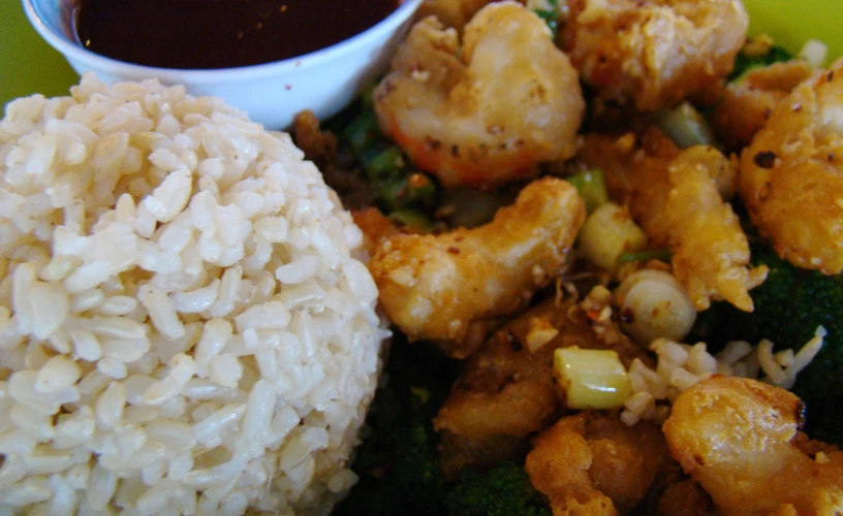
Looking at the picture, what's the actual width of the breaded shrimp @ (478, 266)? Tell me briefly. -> The real width of the breaded shrimp @ (478, 266) is roughly 2.1 cm.
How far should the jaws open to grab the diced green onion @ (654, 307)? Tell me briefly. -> The true width of the diced green onion @ (654, 307) is 1.6 cm.
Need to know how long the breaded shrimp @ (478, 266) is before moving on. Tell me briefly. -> Measured end to end, the breaded shrimp @ (478, 266) is approximately 4.9 cm.
